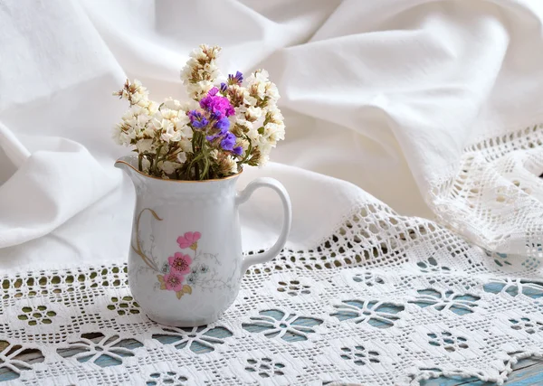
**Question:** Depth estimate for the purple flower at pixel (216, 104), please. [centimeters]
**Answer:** 73.4

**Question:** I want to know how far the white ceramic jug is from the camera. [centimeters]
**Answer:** 77.1

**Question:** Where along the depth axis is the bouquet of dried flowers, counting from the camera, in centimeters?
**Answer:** 72.9

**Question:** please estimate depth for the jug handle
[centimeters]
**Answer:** 79.9

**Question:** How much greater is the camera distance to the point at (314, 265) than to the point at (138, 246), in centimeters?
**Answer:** 14.5

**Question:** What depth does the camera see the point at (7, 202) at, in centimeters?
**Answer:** 92.9

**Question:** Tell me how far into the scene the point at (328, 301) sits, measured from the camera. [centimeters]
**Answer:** 85.3

